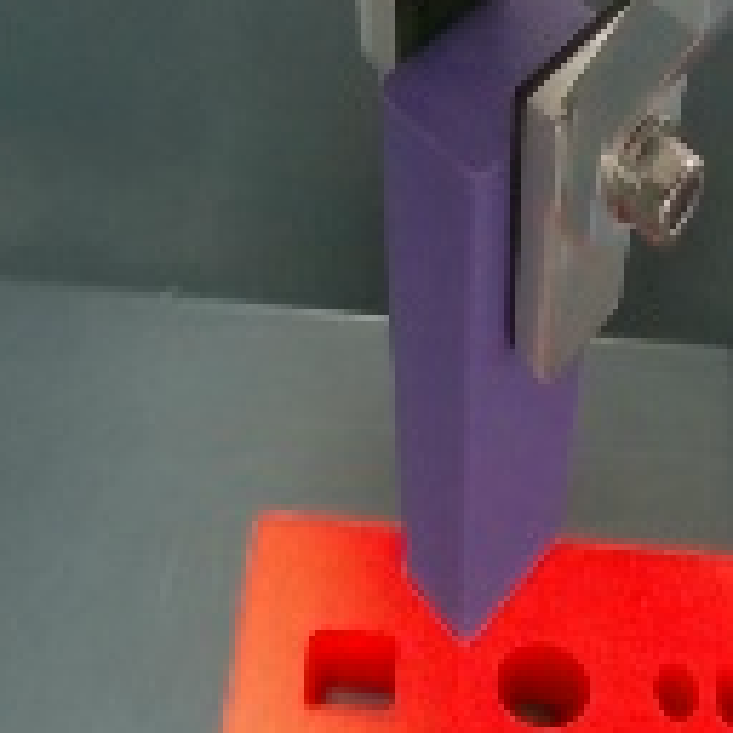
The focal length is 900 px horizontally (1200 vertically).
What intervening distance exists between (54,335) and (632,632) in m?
0.318

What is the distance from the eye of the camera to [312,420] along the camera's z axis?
459 mm

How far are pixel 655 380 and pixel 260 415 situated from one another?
0.207m

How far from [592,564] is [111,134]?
0.906ft

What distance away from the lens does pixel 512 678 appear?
14.29 inches

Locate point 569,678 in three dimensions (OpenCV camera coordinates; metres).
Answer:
(0.084, 0.097, 0.357)

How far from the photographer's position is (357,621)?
1.173ft

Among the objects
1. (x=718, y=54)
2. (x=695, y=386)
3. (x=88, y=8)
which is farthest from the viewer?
(x=695, y=386)

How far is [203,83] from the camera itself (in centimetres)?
43.5

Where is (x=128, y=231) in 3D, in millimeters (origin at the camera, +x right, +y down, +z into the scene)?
(-122, -52, 481)

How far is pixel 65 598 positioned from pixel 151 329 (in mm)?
118

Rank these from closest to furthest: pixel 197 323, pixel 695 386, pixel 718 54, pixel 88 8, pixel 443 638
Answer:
pixel 443 638 → pixel 718 54 → pixel 88 8 → pixel 695 386 → pixel 197 323

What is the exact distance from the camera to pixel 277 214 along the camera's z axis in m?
0.465

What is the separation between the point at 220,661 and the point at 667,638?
19.6 centimetres

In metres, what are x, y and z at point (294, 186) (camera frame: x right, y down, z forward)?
(-0.035, -0.067, 0.456)

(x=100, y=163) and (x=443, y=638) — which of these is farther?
(x=100, y=163)

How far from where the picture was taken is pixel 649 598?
356 millimetres

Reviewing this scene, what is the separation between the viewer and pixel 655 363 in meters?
0.467

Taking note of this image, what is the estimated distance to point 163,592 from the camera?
421mm

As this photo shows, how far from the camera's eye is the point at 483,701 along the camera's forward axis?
1.116 ft

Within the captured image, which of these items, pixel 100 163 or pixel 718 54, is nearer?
pixel 718 54

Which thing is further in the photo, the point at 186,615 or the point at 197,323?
the point at 197,323

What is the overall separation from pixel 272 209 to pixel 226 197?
23 millimetres
